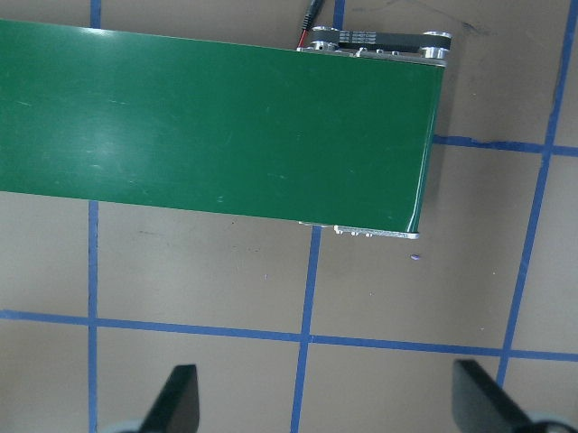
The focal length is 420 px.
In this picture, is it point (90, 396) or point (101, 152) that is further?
point (90, 396)

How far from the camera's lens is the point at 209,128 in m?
0.37

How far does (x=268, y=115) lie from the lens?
369 millimetres

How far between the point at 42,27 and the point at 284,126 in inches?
8.72

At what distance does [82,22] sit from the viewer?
0.41 m

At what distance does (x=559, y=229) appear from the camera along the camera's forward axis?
1.521 feet

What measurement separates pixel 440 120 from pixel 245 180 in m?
0.22

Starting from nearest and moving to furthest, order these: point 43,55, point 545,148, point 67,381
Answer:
1. point 43,55
2. point 545,148
3. point 67,381

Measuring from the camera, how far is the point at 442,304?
18.85 inches

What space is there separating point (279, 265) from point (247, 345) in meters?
0.10

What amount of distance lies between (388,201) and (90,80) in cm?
28.5

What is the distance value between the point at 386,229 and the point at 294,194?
0.300 ft

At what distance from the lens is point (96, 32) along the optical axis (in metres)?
0.35

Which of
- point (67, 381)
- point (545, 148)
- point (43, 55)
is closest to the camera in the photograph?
point (43, 55)

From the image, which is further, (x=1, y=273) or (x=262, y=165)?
(x=1, y=273)

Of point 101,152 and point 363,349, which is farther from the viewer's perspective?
point 363,349

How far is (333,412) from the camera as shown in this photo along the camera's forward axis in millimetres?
504

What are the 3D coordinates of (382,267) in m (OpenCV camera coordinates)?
(0.101, 0.058, 0.469)

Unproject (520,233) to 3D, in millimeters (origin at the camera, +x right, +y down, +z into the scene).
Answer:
(253, 19, 464)

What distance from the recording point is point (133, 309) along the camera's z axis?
1.560 ft

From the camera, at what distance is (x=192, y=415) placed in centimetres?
13.7

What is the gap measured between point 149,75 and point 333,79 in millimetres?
160

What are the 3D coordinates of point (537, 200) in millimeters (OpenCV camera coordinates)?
(269, -17, 457)
